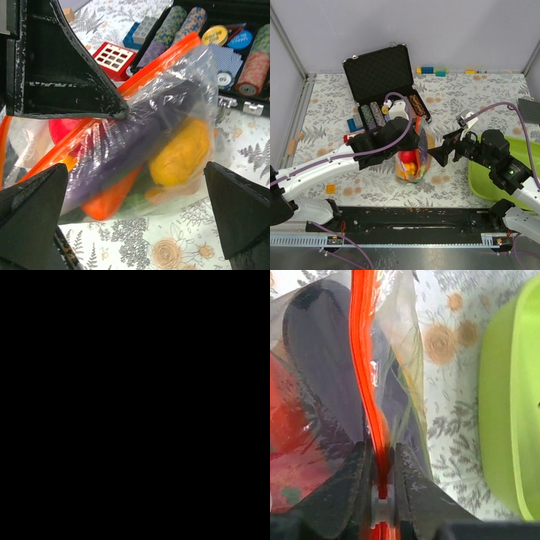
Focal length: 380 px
pixel <377, 393> camera distance: 14.0 cm
distance camera to the zipper near <363, 355>: 13.1 cm
pixel <409, 496> distance from lens: 9.1 cm
